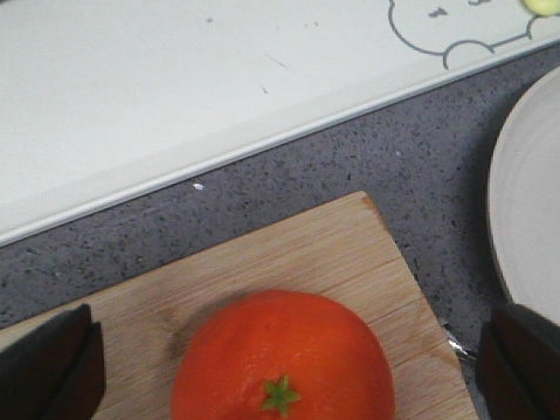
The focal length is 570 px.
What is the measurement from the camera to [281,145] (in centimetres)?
26.9

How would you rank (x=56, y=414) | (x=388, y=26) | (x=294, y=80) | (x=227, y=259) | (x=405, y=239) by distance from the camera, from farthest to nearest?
(x=388, y=26)
(x=294, y=80)
(x=405, y=239)
(x=227, y=259)
(x=56, y=414)

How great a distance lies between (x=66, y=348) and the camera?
0.309ft

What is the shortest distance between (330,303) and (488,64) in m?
0.171

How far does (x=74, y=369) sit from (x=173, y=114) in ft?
0.610

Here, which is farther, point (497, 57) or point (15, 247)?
point (497, 57)

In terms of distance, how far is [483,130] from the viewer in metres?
0.287

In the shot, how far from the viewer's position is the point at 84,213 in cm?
23.7

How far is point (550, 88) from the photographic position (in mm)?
274

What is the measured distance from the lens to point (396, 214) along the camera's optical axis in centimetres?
26.3

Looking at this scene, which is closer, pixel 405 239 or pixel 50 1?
pixel 405 239

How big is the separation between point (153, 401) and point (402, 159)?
15.5cm

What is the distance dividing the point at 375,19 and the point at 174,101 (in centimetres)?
11.7

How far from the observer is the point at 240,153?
25.1cm

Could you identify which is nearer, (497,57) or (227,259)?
(227,259)

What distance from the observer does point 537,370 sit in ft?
0.283

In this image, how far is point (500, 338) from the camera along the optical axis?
9.8 centimetres

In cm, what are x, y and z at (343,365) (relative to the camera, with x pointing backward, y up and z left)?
(-17.0, -4.6, -1.9)

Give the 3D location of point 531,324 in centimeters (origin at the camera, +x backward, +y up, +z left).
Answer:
(-9.1, -1.8, -4.0)

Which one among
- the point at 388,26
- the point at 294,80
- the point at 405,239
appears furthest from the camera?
the point at 388,26

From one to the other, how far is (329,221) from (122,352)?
9.6 centimetres

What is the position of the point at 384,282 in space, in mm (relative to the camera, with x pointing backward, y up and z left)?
(-233, -30, -43)

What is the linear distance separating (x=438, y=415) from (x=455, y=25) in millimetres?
202
